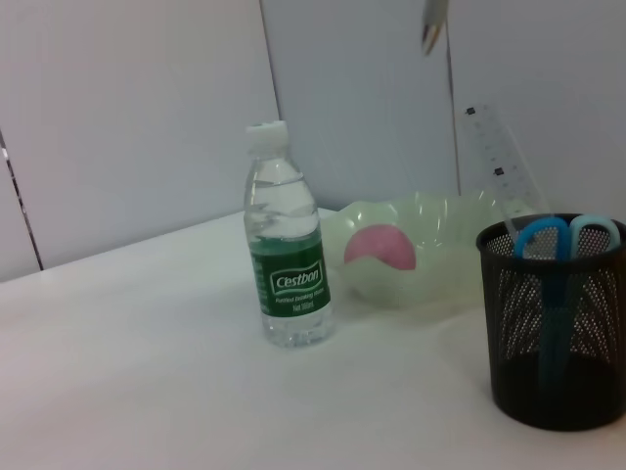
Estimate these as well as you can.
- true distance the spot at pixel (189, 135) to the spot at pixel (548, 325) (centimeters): 68.3
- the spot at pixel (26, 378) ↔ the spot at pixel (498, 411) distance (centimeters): 38.4
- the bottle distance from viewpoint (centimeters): 45.4
